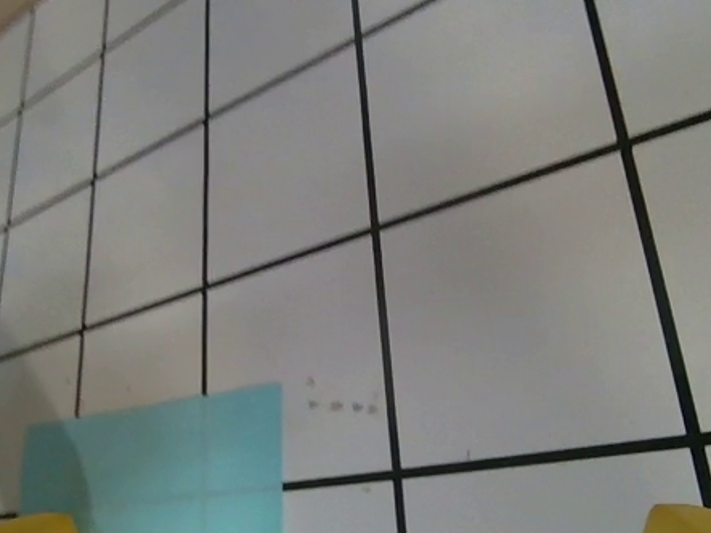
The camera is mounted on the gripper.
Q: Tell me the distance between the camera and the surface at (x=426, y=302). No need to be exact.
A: Approx. 25 cm.
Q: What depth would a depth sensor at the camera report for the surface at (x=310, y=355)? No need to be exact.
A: Approx. 27 cm.
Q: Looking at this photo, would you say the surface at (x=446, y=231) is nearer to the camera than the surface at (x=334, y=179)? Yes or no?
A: Yes.
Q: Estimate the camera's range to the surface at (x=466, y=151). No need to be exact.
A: Approx. 26 cm.
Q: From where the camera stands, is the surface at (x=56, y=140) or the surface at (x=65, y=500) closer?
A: The surface at (x=65, y=500).
